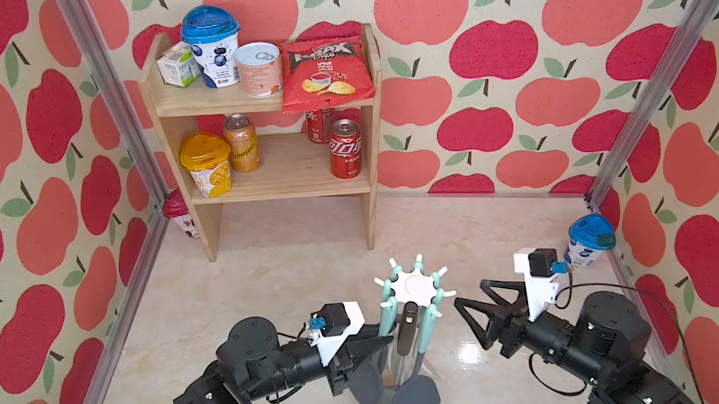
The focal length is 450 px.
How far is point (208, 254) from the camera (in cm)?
108.2
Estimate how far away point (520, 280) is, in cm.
107.0
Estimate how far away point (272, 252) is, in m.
1.121
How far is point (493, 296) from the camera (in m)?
0.699
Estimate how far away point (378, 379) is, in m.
0.736
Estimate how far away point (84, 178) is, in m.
0.923
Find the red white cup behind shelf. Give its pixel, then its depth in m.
(175, 208), 1.070 m
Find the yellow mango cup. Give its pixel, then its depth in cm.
(210, 173), 87.9 cm
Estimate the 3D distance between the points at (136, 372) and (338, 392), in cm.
53.4
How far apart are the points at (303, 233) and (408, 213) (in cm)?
28.2
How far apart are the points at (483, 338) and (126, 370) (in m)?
0.724
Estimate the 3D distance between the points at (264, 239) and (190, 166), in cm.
32.5
